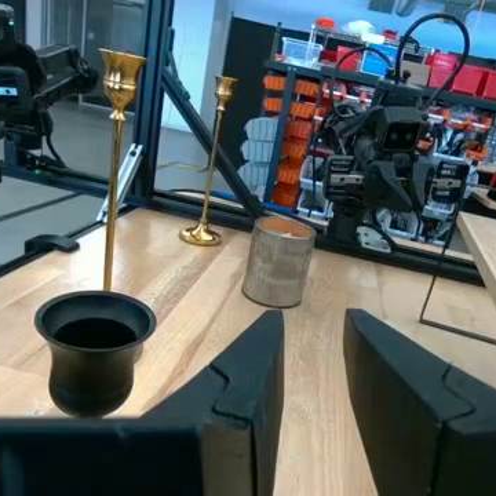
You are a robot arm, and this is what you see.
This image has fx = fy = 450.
L/R of the black holder seen at column 94, row 324 w.r.t. gripper:
left
forward reach from the gripper tips to the black holder seen at column 94, row 324 (centimetres):
2.8
